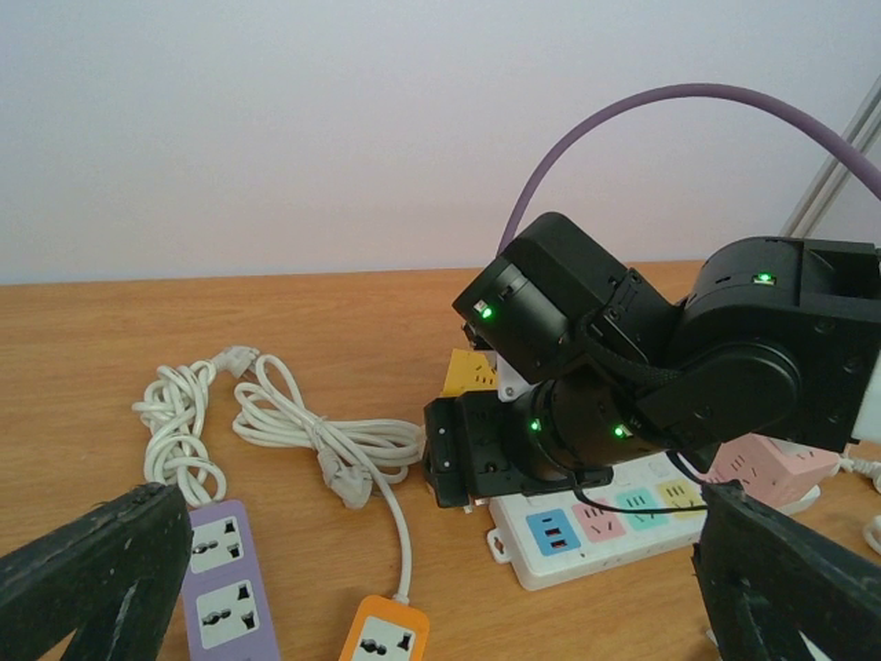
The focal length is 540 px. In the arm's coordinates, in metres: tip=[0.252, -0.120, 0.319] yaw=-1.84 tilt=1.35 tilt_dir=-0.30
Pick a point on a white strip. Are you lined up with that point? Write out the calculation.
White strip: at (620, 518)
Spot straight below the gripper: below the image
Offset right in the image ≈ 0.190 m
Offset up in the image ≈ 0.189 m
Image right, in the arm's axes = (cos(yaw), sin(yaw)) = (cos(-1.84), sin(-1.84)) = (-0.266, -0.964)
Image up, in the arm's axes = (-sin(yaw), cos(yaw)) = (0.964, -0.266)
Move = offset right × image right + offset up × image up = 0.190 × (-0.266, -0.964) + 0.189 × (0.964, -0.266) = (0.132, -0.233) m
Goal = tip + move = (0.252, -0.120) + (0.132, -0.233) = (0.384, -0.353) m
Length of the move = √(0.132² + (-0.233)²) = 0.268 m
Lined up (within 0.02 m)? 0.268 ≥ 0.02, so no
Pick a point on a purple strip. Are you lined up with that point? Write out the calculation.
Purple strip: at (220, 579)
Spot straight below the gripper: below the image
Offset right in the image ≈ -0.102 m
Offset up in the image ≈ 0.115 m
Image right, in the arm's axes = (cos(yaw), sin(yaw)) = (cos(-1.84), sin(-1.84)) = (-0.266, -0.964)
Image up, in the arm's axes = (-sin(yaw), cos(yaw)) = (0.964, -0.266)
Move = offset right × image right + offset up × image up = -0.102 × (-0.266, -0.964) + 0.115 × (0.964, -0.266) = (0.138, 0.068) m
Goal = tip + move = (0.252, -0.120) + (0.138, 0.068) = (0.390, -0.052) m
Length of the move = √(0.138² + 0.068²) = 0.154 m
Lined up (within 0.02 m)? 0.154 ≥ 0.02, so no
